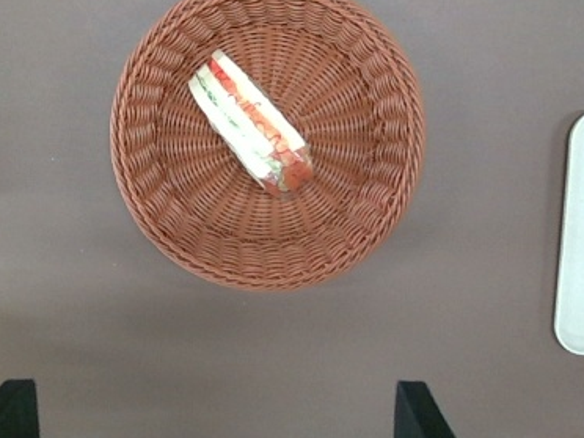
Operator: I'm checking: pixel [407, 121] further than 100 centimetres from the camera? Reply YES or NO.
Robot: NO
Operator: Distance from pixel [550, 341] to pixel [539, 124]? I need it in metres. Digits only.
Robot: 0.237
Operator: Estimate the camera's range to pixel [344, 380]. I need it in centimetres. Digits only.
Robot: 67.7
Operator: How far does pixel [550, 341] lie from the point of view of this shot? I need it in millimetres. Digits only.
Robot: 681
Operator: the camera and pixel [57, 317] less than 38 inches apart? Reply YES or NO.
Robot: YES
